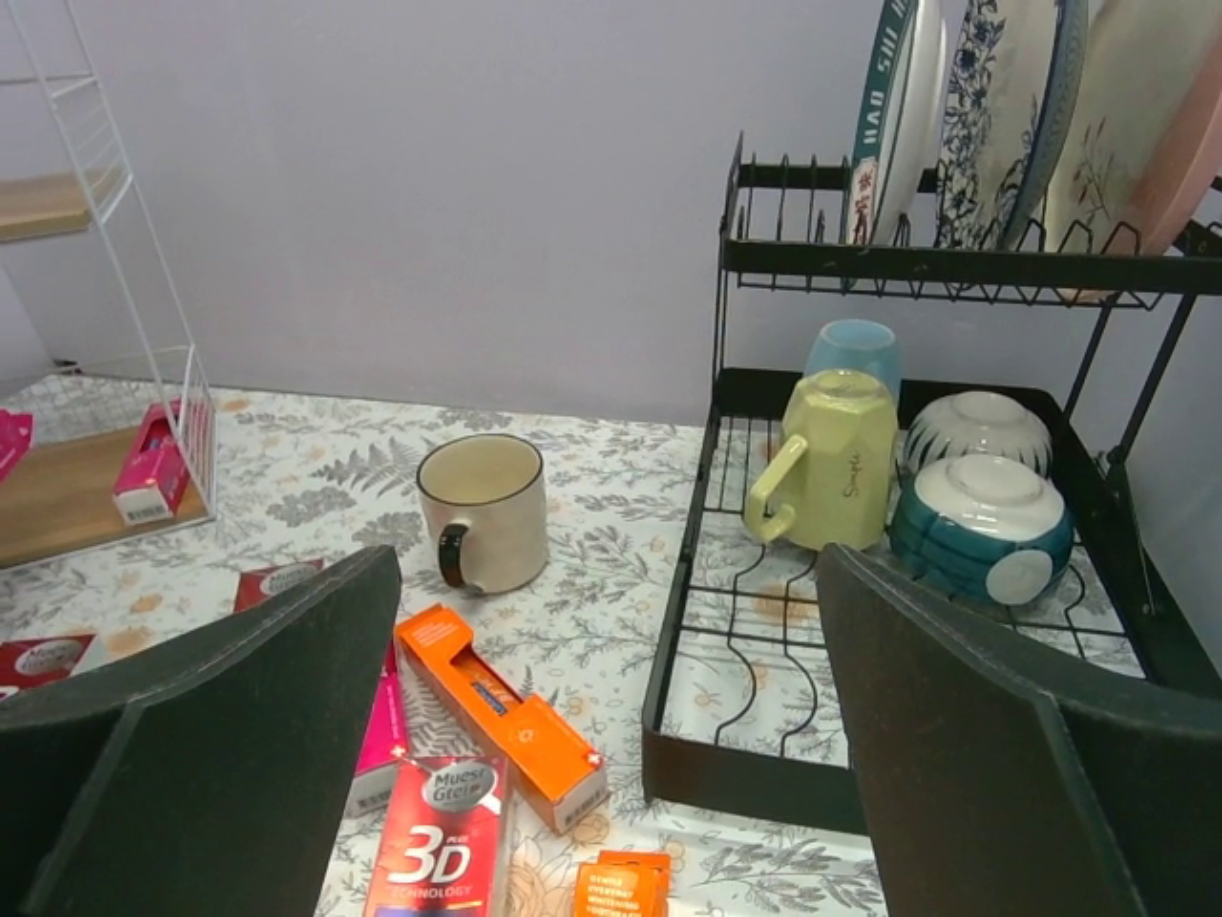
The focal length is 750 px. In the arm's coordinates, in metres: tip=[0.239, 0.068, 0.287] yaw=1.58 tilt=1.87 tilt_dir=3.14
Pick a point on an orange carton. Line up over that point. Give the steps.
Orange carton: at (625, 883)
Spot straight below the gripper: below the image
Error right in the image ≈ -0.002 m
Error up in the image ≈ 0.069 m
Image right, in the arm's axes = (cos(yaw), sin(yaw)) = (cos(1.58), sin(1.58)) = (-0.009, 1.000)
Image up, in the arm's axes = (-sin(yaw), cos(yaw)) = (-1.000, -0.009)
Move = error right × image right + error up × image up = -0.002 × (-0.009, 1.000) + 0.069 × (-1.000, -0.009) = (-0.069, -0.003) m
New position = tip + move = (0.239, 0.068) + (-0.069, -0.003) = (0.170, 0.065) m
Distance to move = √((-0.069)² + (-0.003)²) = 0.069 m
Lined up before moving (within 0.02 m)? 0.069 ≥ 0.02, so no
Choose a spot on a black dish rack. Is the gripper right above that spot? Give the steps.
Black dish rack: at (711, 774)
Spot straight below the gripper: below the image
Error right in the image ≈ 0.040 m
Error up in the image ≈ 0.108 m
Image right, in the arm's axes = (cos(yaw), sin(yaw)) = (cos(1.58), sin(1.58)) = (-0.009, 1.000)
Image up, in the arm's axes = (-sin(yaw), cos(yaw)) = (-1.000, -0.009)
Move = error right × image right + error up × image up = 0.040 × (-0.009, 1.000) + 0.108 × (-1.000, -0.009) = (-0.108, 0.039) m
New position = tip + move = (0.239, 0.068) + (-0.108, 0.039) = (0.131, 0.107) m
Distance to move = √((-0.108)² + 0.039²) = 0.115 m
Lined up (within 0.02 m)? 0.115 ≥ 0.02, so no
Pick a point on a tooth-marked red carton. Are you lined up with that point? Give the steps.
Tooth-marked red carton: at (443, 854)
Spot straight below the gripper: below the image
Error right in the image ≈ -0.086 m
Error up in the image ≈ 0.078 m
Image right, in the arm's axes = (cos(yaw), sin(yaw)) = (cos(1.58), sin(1.58)) = (-0.009, 1.000)
Image up, in the arm's axes = (-sin(yaw), cos(yaw)) = (-1.000, -0.009)
Move = error right × image right + error up × image up = -0.086 × (-0.009, 1.000) + 0.078 × (-1.000, -0.009) = (-0.077, -0.087) m
New position = tip + move = (0.239, 0.068) + (-0.077, -0.087) = (0.162, -0.019) m
Distance to move = √((-0.077)² + (-0.087)²) = 0.116 m
Lined up (within 0.02 m)? 0.116 ≥ 0.02, so no
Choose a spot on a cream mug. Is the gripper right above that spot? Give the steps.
Cream mug: at (482, 482)
Spot straight below the gripper: below the image
Error right in the image ≈ -0.104 m
Error up in the image ≈ 0.346 m
Image right, in the arm's axes = (cos(yaw), sin(yaw)) = (cos(1.58), sin(1.58)) = (-0.009, 1.000)
Image up, in the arm's axes = (-sin(yaw), cos(yaw)) = (-1.000, -0.009)
Move = error right × image right + error up × image up = -0.104 × (-0.009, 1.000) + 0.346 × (-1.000, -0.009) = (-0.345, -0.107) m
New position = tip + move = (0.239, 0.068) + (-0.345, -0.107) = (-0.106, -0.039) m
Distance to move = √((-0.345)² + (-0.107)²) = 0.361 m
Lined up (within 0.02 m)? 0.361 ≥ 0.02, so no
